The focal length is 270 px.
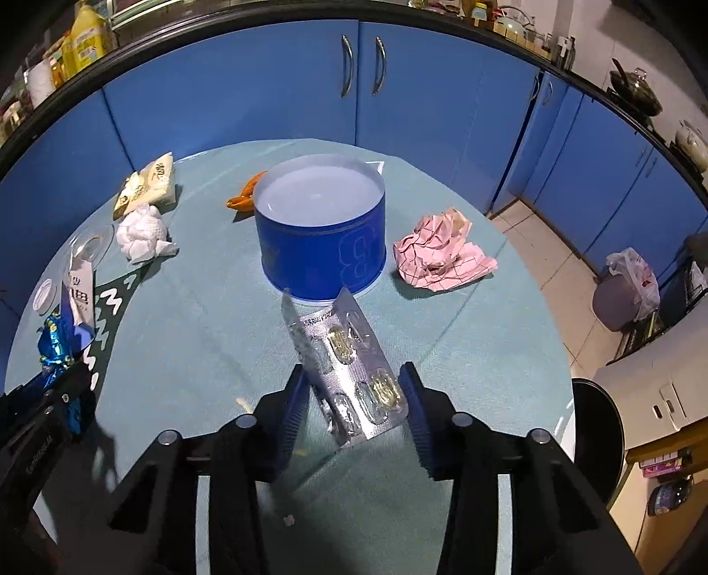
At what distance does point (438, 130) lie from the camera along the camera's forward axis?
53.1cm

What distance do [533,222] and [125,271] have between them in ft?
4.96

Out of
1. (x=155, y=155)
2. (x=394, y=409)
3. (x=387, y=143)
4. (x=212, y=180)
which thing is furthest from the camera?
(x=387, y=143)

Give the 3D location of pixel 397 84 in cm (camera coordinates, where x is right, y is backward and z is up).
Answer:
(8.1, -37.8, 39.7)

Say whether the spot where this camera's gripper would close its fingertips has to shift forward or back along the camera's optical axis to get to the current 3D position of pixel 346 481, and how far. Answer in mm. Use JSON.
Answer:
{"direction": "back", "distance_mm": 26}

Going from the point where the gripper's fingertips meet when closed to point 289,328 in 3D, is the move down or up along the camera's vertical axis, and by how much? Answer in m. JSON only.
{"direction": "up", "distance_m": 0.021}

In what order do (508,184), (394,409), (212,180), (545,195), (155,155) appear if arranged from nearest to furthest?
(394,409) → (212,180) → (155,155) → (508,184) → (545,195)

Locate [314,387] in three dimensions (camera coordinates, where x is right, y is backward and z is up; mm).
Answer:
(-18, -120, -40)

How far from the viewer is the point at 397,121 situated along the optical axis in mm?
455

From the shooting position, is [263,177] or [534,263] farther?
[534,263]

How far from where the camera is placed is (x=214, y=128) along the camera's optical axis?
28.5 centimetres

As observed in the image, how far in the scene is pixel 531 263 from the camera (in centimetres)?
97.9

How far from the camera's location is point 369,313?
0.492 ft

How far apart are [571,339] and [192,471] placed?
116.1 cm

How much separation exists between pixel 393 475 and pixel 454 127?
71.5 centimetres

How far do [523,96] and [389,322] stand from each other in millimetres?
946

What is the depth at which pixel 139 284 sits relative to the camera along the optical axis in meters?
0.16

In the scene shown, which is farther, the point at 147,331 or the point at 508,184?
the point at 508,184

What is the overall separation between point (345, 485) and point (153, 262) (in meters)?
0.20

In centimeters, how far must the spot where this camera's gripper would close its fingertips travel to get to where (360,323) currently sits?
2.6

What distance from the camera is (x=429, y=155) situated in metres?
0.59

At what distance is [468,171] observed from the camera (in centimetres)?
73.9

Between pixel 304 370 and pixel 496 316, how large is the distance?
116 millimetres

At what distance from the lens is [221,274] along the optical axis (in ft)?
0.53

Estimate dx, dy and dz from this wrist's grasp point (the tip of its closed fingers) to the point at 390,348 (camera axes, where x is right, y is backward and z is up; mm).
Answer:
(18, -10, 12)

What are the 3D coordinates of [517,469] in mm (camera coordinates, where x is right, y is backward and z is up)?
(51, -61, -52)

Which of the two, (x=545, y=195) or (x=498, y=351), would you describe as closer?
(x=498, y=351)
